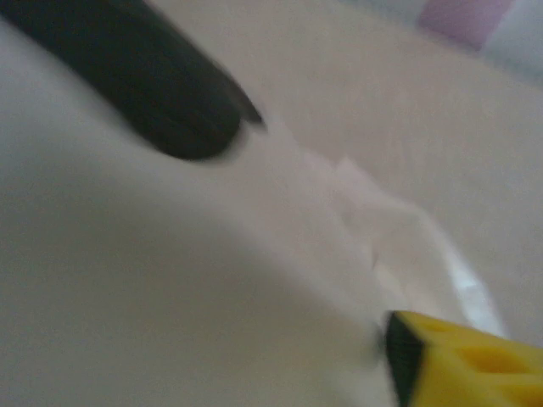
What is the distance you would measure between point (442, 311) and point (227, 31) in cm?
37.0

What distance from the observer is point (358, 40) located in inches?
15.83

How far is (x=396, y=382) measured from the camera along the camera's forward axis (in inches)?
3.45

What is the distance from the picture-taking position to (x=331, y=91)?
1.183ft

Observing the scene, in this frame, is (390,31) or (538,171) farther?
(390,31)

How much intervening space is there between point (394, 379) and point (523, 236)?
0.28 meters

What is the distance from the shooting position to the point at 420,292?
0.863 feet

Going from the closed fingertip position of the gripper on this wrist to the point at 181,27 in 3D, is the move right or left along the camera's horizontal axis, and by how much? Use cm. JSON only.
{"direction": "left", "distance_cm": 10.4}

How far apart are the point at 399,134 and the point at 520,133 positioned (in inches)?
5.25

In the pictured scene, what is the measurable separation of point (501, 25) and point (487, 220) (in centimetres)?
25.4

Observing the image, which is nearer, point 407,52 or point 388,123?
point 388,123

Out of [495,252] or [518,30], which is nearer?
[495,252]

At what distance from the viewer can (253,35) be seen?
1.297 feet

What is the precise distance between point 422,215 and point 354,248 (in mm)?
80

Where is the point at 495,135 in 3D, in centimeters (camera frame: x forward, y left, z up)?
(34.6, -23.9, 7.3)

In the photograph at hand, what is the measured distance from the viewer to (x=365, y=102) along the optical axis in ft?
1.17

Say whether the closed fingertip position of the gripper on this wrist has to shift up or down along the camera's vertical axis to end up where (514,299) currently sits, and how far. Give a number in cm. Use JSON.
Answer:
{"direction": "down", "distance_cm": 4.2}

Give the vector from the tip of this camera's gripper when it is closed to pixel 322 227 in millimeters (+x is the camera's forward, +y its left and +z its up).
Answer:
(167, -41, 17)

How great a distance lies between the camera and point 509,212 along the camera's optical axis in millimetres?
304

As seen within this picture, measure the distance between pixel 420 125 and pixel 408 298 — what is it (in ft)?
0.61

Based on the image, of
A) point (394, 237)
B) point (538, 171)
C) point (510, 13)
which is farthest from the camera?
point (510, 13)

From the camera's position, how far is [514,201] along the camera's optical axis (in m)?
0.31

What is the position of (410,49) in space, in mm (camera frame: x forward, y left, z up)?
(400, -173, 188)

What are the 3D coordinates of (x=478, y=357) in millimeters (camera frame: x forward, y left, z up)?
(71, -45, -33)

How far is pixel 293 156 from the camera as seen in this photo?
0.32 meters

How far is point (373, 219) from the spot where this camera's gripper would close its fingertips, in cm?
21.9

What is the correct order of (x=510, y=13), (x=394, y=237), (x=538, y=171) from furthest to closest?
1. (x=510, y=13)
2. (x=538, y=171)
3. (x=394, y=237)
